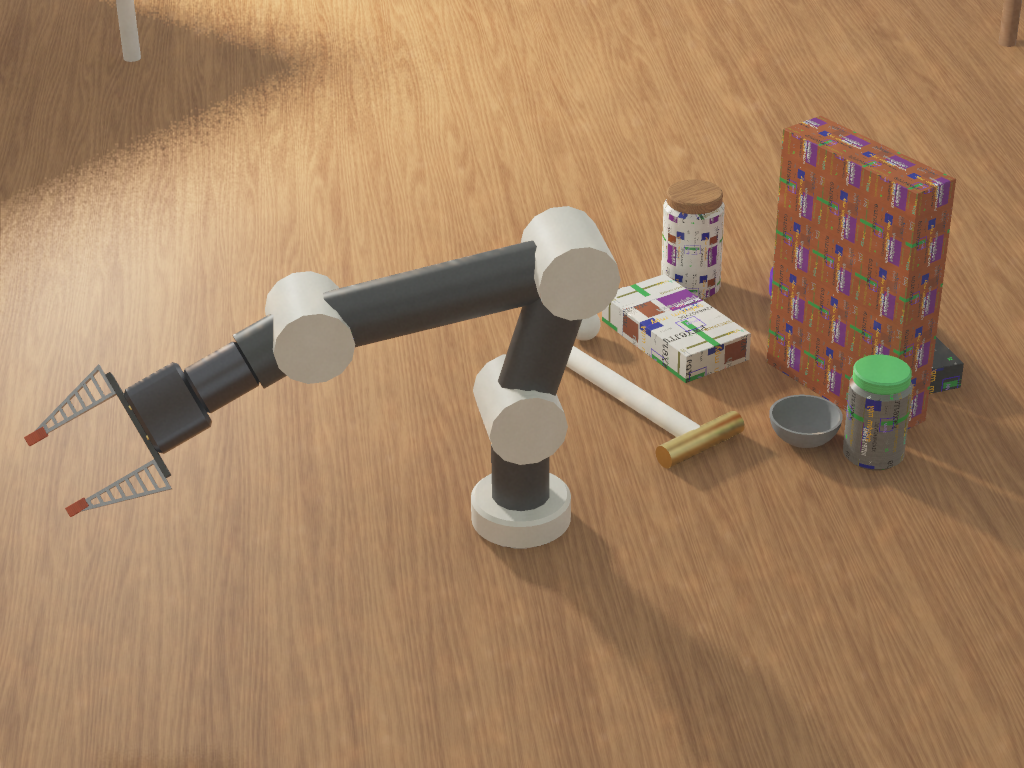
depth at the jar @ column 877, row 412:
2.0 meters
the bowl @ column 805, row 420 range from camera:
2.1 meters
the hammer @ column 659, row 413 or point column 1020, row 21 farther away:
point column 1020, row 21
